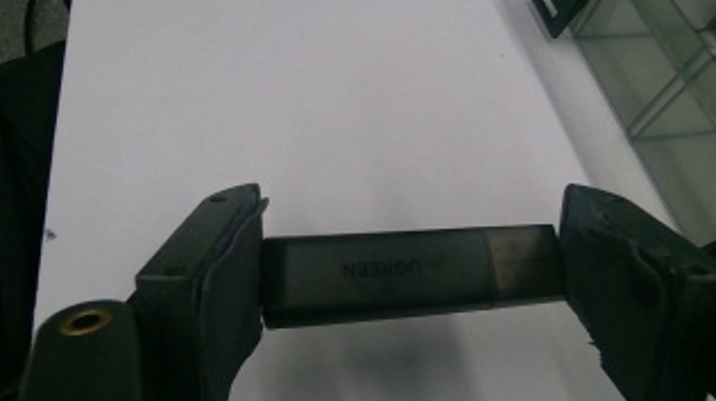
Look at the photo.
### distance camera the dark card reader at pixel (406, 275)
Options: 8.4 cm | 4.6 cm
8.4 cm

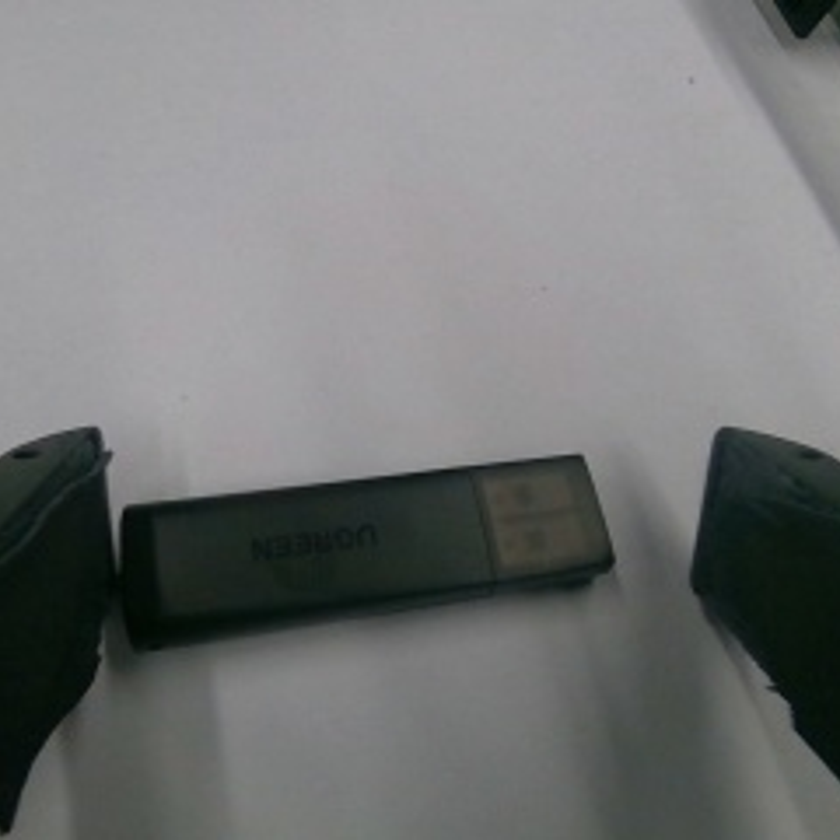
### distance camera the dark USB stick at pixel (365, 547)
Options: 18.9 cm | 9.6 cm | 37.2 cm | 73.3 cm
9.6 cm

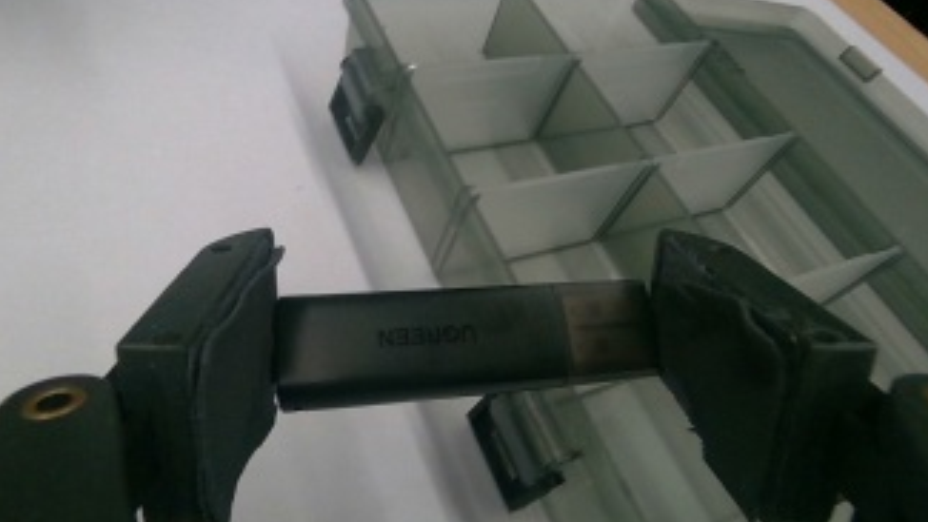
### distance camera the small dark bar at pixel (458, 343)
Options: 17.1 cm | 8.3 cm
8.3 cm

